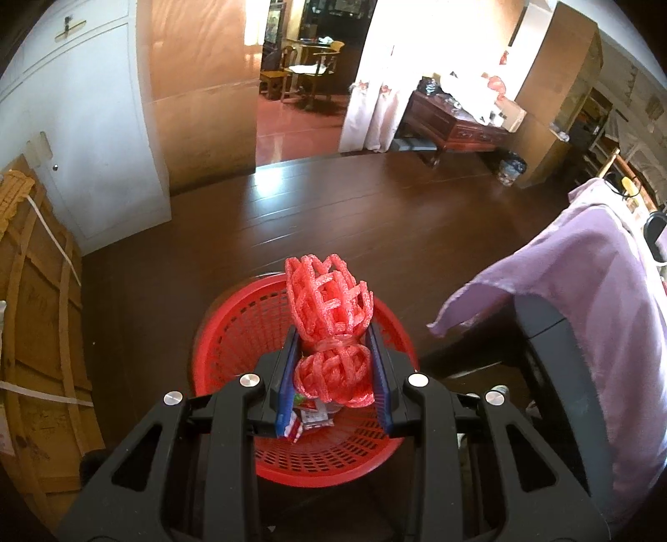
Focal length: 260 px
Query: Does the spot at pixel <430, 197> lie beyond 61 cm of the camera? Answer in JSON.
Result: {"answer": true}
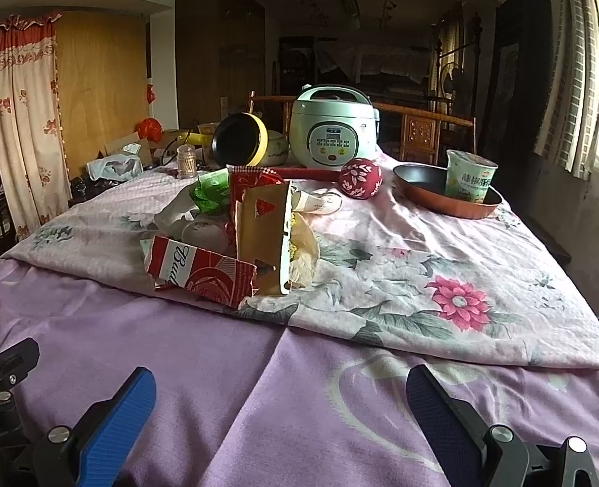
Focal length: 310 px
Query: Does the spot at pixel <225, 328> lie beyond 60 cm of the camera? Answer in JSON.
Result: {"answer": false}
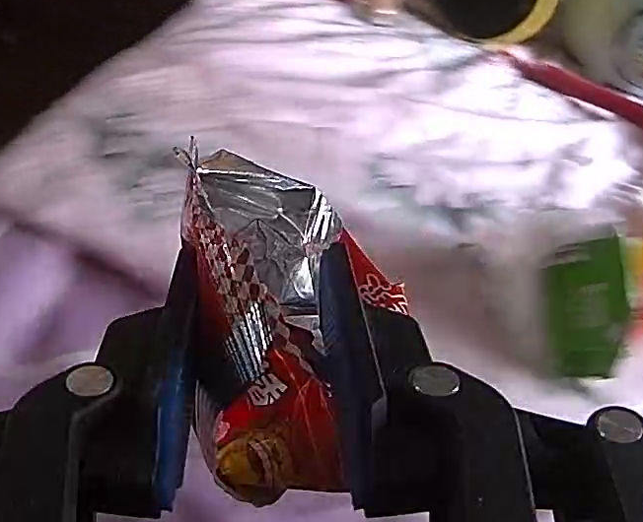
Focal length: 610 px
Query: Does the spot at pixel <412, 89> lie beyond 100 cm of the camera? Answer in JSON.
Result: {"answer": false}
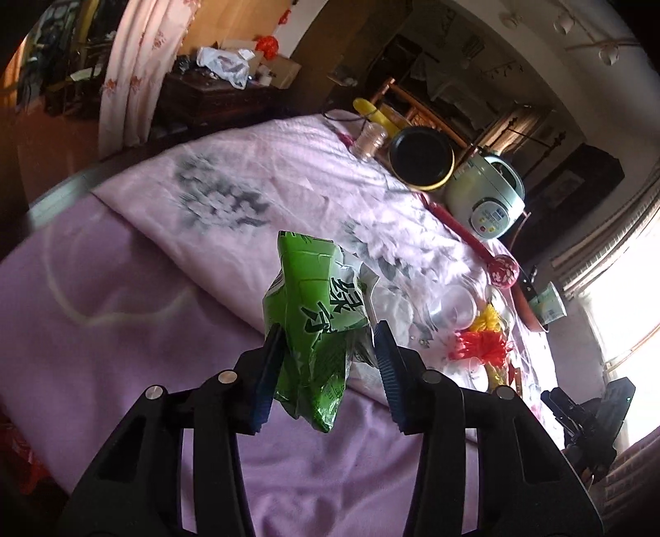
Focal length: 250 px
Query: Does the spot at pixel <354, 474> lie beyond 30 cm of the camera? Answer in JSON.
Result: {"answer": false}
